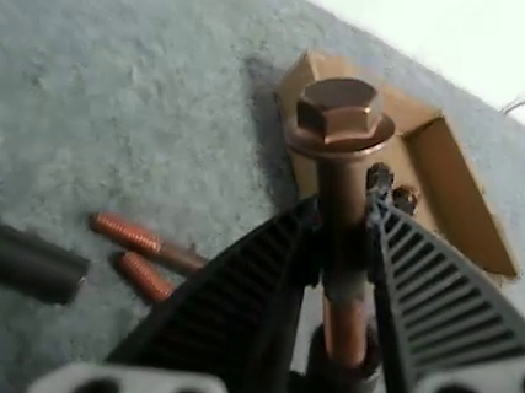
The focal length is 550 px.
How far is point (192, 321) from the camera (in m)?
0.093
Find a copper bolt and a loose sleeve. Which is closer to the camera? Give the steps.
Copper bolt: at (341, 120), depth ≈ 10.6 cm
Loose sleeve: at (25, 262), depth ≈ 18.9 cm
Depths: 10.6 < 18.9
Closer to the camera: copper bolt
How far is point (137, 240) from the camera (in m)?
0.231
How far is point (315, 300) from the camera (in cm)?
28.3
